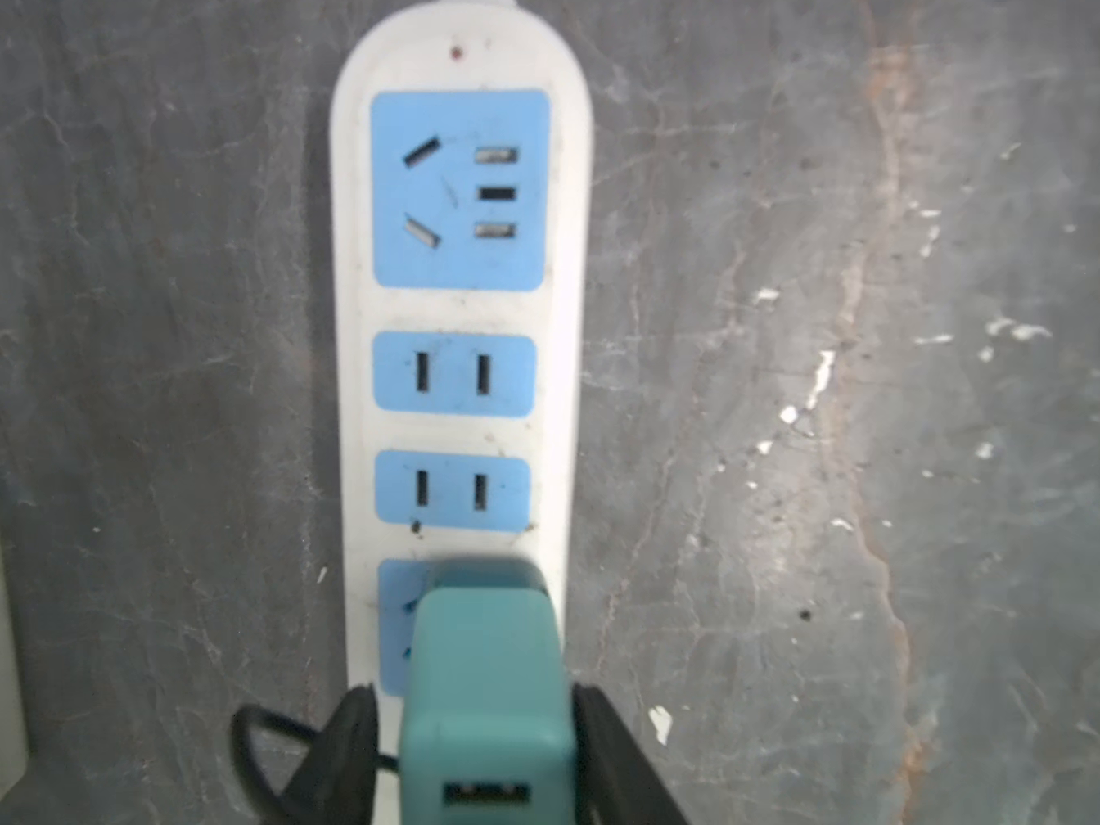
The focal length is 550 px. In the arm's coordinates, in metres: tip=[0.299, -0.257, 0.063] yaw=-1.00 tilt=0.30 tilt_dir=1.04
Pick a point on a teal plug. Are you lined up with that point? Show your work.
Teal plug: pixel (485, 723)
Where the gripper would land: (478, 703)
Error right in the image ≈ 0.003 m
Error up in the image ≈ 0.009 m (measured in the arm's xy plane; from this camera angle, the point appears below the landing spot)
Image right, in the arm's axes = (cos(yaw), sin(yaw)) = (cos(-1.00), sin(-1.00)) = (0.540, -0.841)
Image up, in the arm's axes = (-sin(yaw), cos(yaw)) = (0.841, 0.540)
Move = error right × image right + error up × image up = 0.003 × (0.540, -0.841) + 0.009 × (0.841, 0.540) = (0.009, 0.002) m
New position = tip + move = (0.299, -0.257) + (0.009, 0.002) = (0.308, -0.255) m
Length of the move = √(0.009² + 0.002²) = 0.009 m
Lined up (within 0.02 m)? 0.009 < 0.02, so yes
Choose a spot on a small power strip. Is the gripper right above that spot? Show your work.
Small power strip: pixel (463, 106)
Where the gripper would land: (478, 703)
Error right in the image ≈ -0.006 m
Error up in the image ≈ 0.096 m
Image right, in the arm's axes = (cos(yaw), sin(yaw)) = (cos(-1.00), sin(-1.00)) = (0.540, -0.841)
Image up, in the arm's axes = (-sin(yaw), cos(yaw)) = (0.841, 0.540)
Move = error right × image right + error up × image up = -0.006 × (0.540, -0.841) + 0.096 × (0.841, 0.540) = (0.077, 0.057) m
New position = tip + move = (0.299, -0.257) + (0.077, 0.057) = (0.376, -0.200) m
Length of the move = √(0.077² + 0.057²) = 0.096 m
Lined up (within 0.02 m)? 0.096 ≥ 0.02, so no
